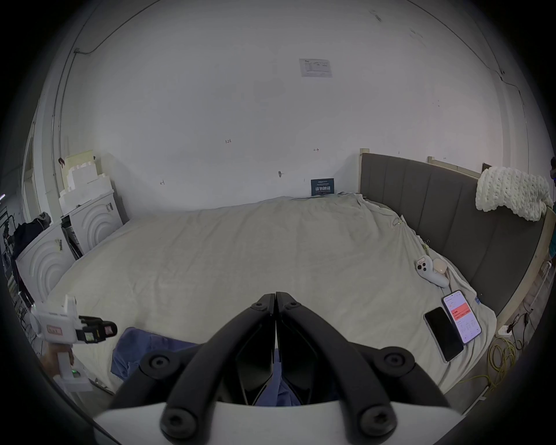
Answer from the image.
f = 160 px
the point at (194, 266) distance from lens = 54 centimeters
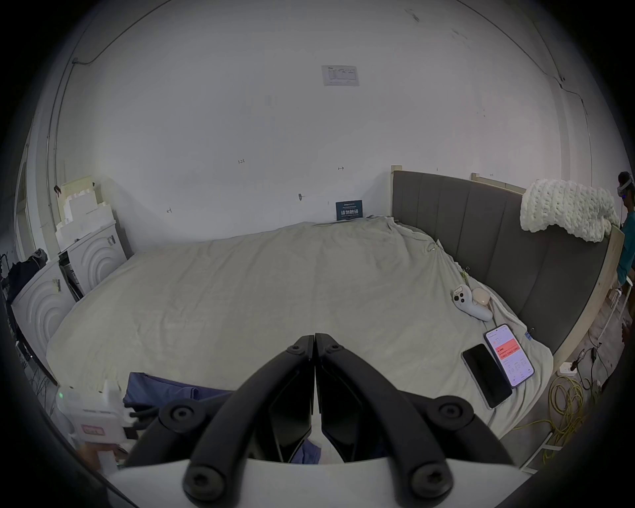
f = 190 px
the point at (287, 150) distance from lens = 102 centimeters
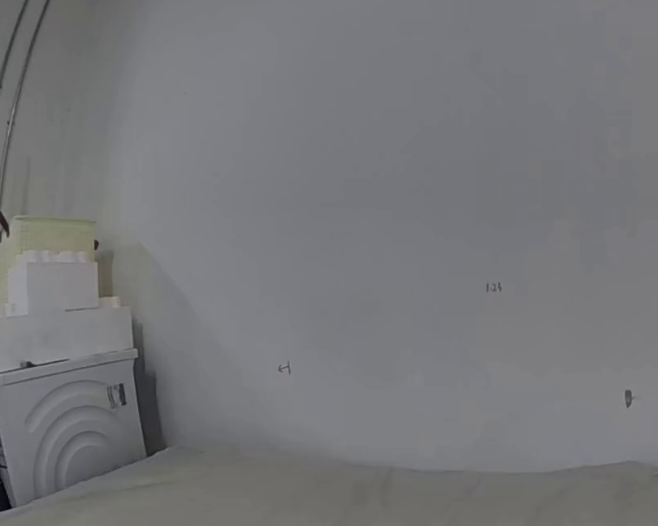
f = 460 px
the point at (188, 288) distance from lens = 164 centimeters
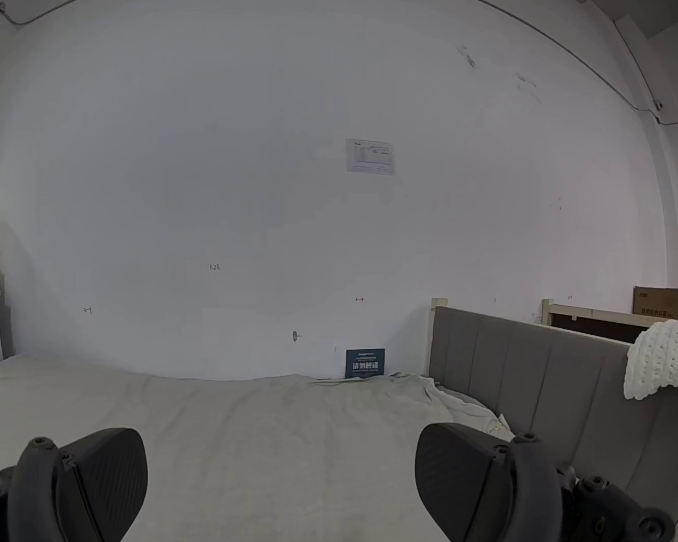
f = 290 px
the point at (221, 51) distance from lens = 113 centimeters
